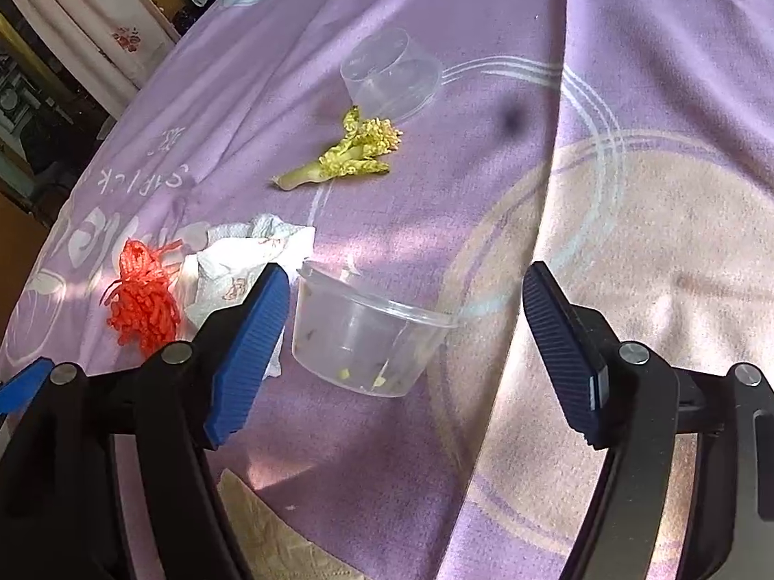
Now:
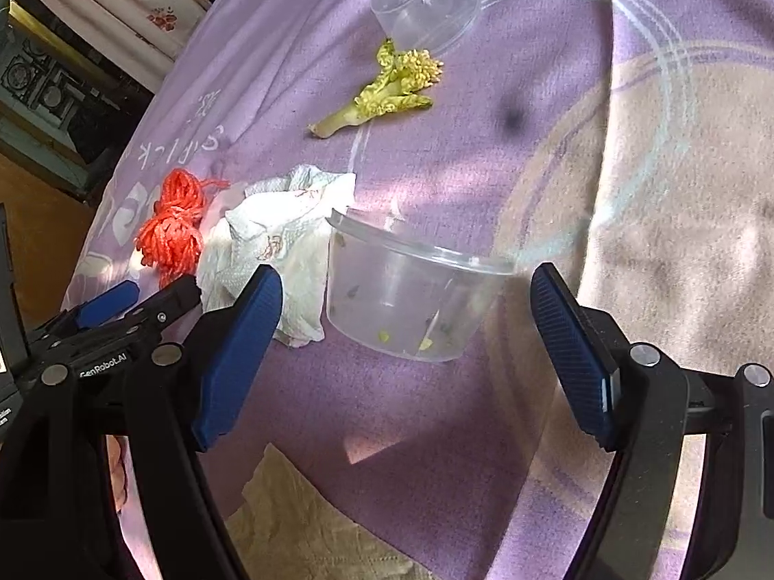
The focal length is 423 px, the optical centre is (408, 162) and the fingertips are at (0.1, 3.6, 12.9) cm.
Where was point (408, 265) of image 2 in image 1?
[363, 314]
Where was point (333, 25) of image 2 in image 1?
[301, 81]
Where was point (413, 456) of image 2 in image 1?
[362, 481]
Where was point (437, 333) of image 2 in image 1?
[389, 374]
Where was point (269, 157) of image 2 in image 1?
[231, 202]
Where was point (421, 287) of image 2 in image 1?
[374, 334]
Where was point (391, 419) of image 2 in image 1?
[342, 449]
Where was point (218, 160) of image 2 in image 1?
[180, 198]
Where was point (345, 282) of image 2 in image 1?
[306, 325]
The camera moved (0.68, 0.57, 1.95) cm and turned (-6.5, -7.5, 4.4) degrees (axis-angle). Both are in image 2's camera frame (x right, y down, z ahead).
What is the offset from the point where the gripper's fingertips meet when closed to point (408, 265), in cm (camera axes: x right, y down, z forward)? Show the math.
Same point in image 1: (363, 314)
Lens distortion: small
Corrected for the turn = (363, 314) rotated by (6.5, 7.5, -4.4) degrees = (429, 262)
Shift in x = 429 − 408 = 21 px
Pixels from centre = 429 − 408 = 21 px
Depth = (focal length × move right − pixels from centre × move ahead) / shift = (423 × 0.68 − 21 × 1.95) / 21 = (287.64 − 40.95) / 21 = 246.69 / 21 = 11.7 cm
Right of the camera = (x − centre x) × depth / focal length = (408 − 408) × 11.7 / 423 = 0.0 cm
Down from the camera = (y − centre y) × depth / focal length = (265 − 162) × 11.7 / 423 = 2.8 cm
From the fingertips = (right, down, depth) − fingertips = (0.0, 2.8, 11.7) − (0.1, 3.6, 12.9) = (-0.1, -0.8, -1.2) cm
Is that point where the fingertips would close? yes
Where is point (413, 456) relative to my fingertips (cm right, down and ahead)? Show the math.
Same point in image 1: (362, 481)
Lens distortion: too large to triangulate
Depth by eye ≈ 11.1 cm
Right of the camera ≈ 0.2 cm
Down from the camera ≈ 9.4 cm
From the fingertips = (right, down, depth) − fingertips = (0.2, 9.4, 11.1) − (0.1, 3.6, 12.9) = (0.1, 5.8, -1.8) cm
Is that point where the fingertips would close? no
